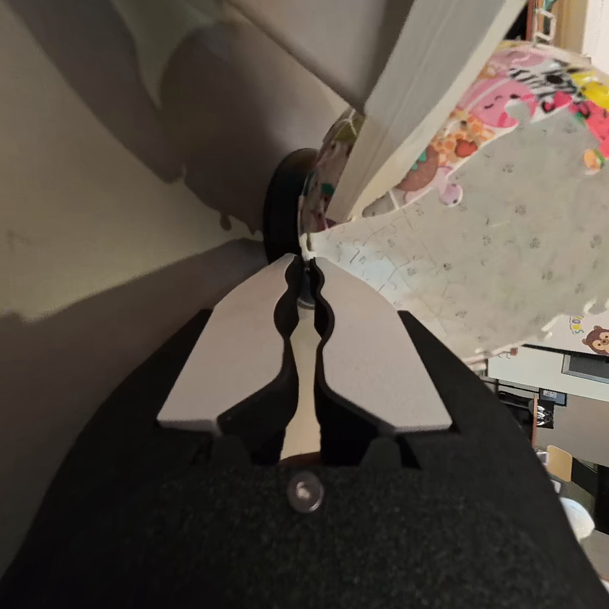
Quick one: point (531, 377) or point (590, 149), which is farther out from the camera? point (531, 377)
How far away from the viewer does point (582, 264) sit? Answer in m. 0.092 m
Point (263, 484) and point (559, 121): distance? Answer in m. 0.104 m
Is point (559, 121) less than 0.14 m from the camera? yes
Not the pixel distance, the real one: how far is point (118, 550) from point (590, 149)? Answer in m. 0.124 m
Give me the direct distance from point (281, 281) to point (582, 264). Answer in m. 0.096 m
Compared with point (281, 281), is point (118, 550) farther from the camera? no
